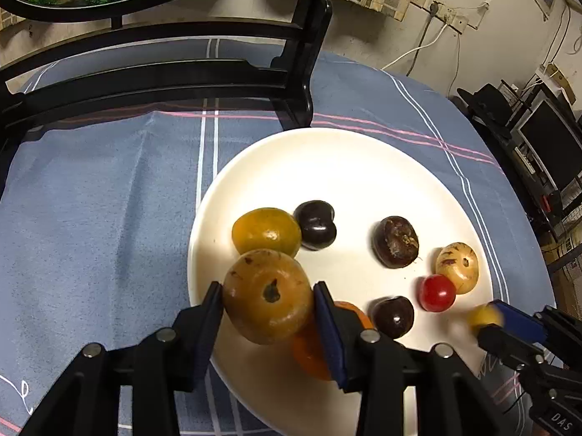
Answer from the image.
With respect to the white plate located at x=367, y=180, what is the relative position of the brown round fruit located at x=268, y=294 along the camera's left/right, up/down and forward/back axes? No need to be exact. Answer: 92 mm left / 69 mm down / 116 mm back
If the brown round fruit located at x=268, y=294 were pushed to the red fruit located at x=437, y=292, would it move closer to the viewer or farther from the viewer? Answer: farther
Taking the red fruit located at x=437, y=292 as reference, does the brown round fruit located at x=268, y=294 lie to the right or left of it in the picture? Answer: left
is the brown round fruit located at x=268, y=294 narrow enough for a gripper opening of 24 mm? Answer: no
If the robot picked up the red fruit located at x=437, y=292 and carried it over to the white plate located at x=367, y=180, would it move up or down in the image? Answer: up
